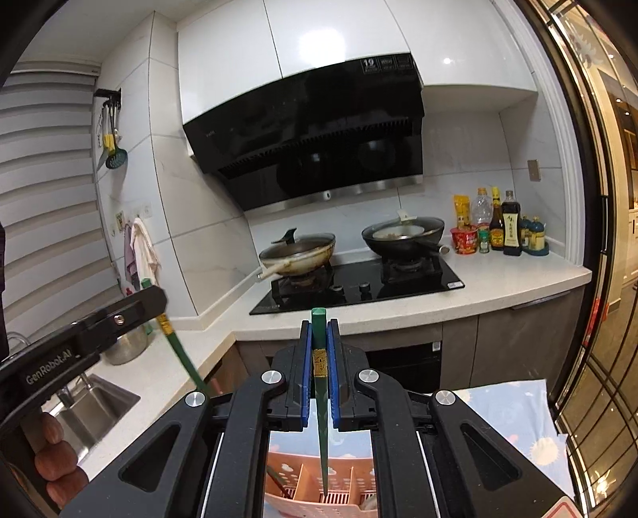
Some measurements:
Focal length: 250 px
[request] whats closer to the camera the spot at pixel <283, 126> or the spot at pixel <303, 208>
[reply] The spot at pixel <283, 126> is closest.
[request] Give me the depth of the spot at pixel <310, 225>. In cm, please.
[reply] Somewhere near 122.2 centimetres.
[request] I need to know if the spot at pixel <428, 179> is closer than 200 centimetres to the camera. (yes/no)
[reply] yes
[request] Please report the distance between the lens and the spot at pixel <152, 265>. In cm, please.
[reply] 76.7 centimetres.
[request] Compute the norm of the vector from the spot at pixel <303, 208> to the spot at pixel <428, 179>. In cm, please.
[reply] 62.5 centimetres or so.
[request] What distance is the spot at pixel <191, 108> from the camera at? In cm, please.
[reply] Somewhere near 74.5 centimetres.
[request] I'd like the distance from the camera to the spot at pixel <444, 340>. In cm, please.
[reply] Estimated at 66.4 centimetres.
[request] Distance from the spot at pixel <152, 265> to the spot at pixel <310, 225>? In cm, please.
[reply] Close to 76.0 centimetres.
